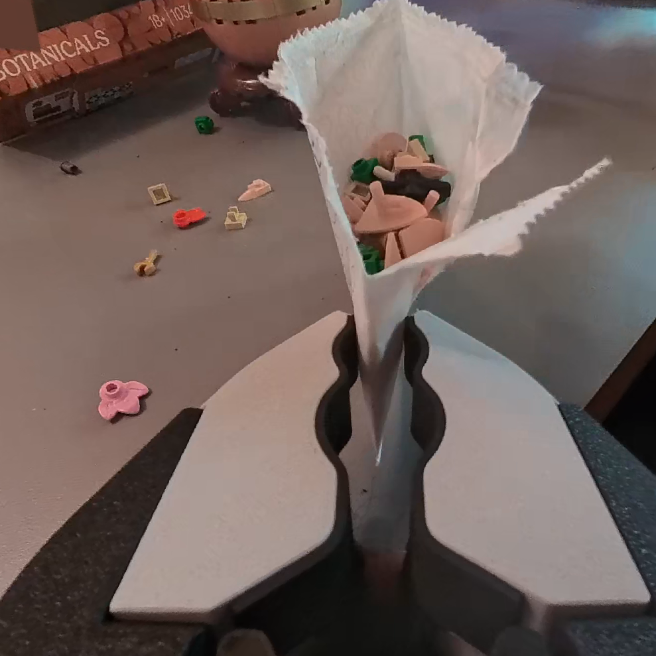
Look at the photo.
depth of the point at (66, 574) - 7.0 cm
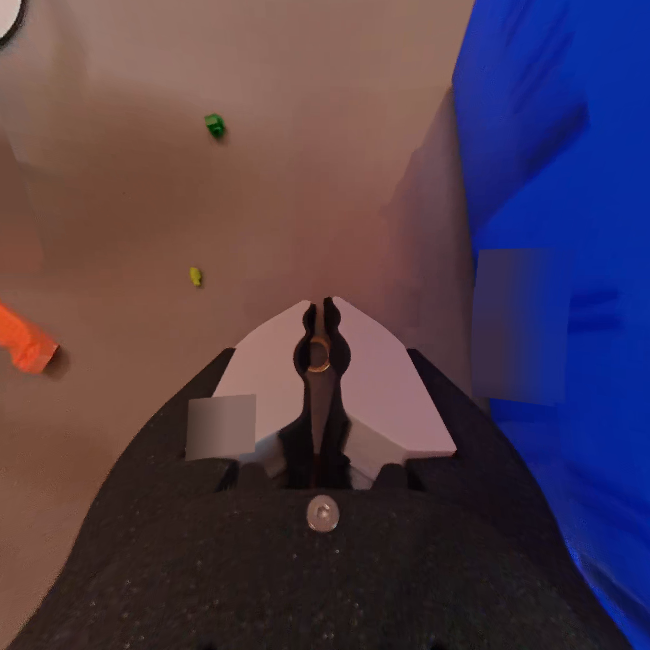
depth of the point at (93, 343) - 15.5 cm
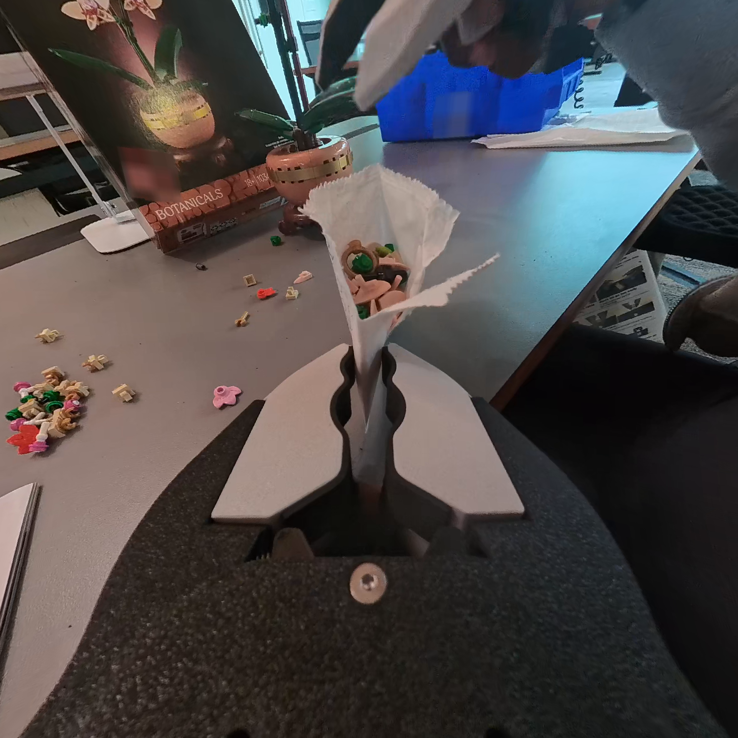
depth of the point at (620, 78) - 173.8 cm
